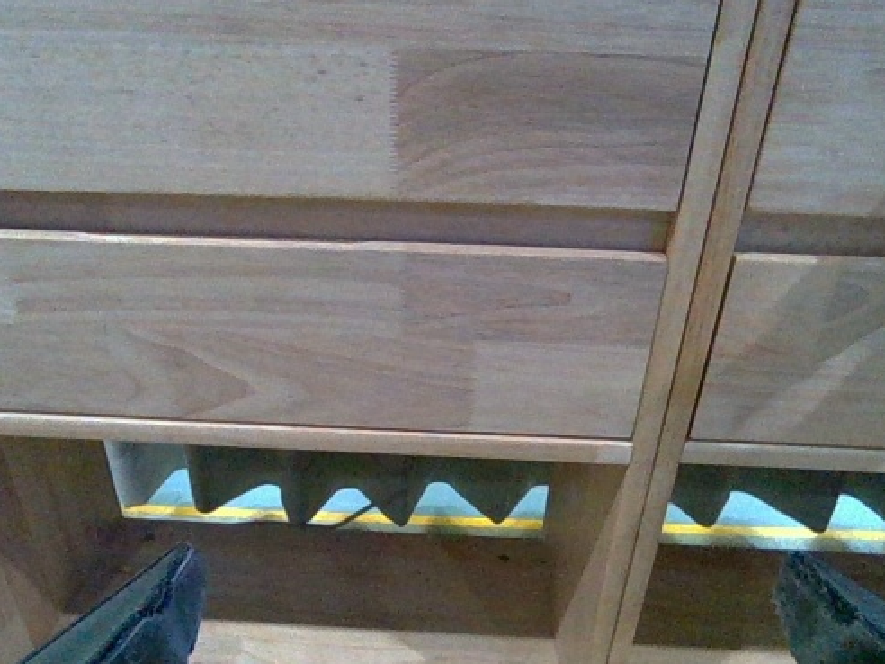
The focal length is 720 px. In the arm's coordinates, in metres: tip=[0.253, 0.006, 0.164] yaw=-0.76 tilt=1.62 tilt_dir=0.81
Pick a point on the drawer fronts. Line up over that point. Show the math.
Drawer fronts: at (263, 333)
Going straight down, the gripper lands: below the picture
Error right in the picture ≈ -0.108 m
Error up in the picture ≈ 0.353 m
Picture right, in the arm's axes = (cos(yaw), sin(yaw)) = (cos(-0.76), sin(-0.76)) = (0.725, -0.689)
Picture up, in the arm's axes = (-sin(yaw), cos(yaw)) = (0.689, 0.725)
Move = error right × picture right + error up × picture up = -0.108 × (0.725, -0.689) + 0.353 × (0.689, 0.725) = (0.165, 0.330) m
New position = tip + move = (0.253, 0.006) + (0.165, 0.330) = (0.418, 0.336) m
Distance to move = √(0.165² + 0.330²) = 0.369 m
Already lined up (within 0.02 m)? 0.369 ≥ 0.02, so no
